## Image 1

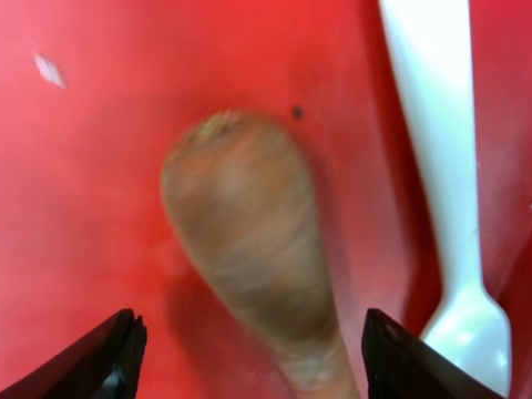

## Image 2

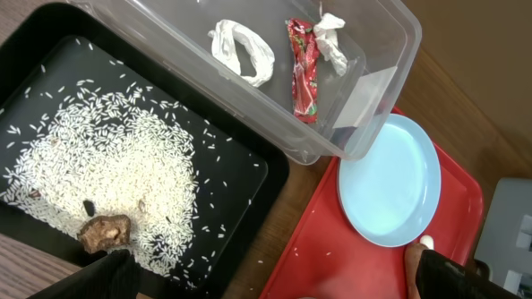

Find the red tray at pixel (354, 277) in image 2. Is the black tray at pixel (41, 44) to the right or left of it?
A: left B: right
A
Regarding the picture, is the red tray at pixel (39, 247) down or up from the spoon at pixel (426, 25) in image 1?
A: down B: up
A
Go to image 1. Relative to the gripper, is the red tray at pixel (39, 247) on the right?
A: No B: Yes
A
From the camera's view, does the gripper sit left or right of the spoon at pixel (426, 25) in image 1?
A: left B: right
A
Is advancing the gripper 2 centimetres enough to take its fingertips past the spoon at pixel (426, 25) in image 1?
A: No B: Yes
A
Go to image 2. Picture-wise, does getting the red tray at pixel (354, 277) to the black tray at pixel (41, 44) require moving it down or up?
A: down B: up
B
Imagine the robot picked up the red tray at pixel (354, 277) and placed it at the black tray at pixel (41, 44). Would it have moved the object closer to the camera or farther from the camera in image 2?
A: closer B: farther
A
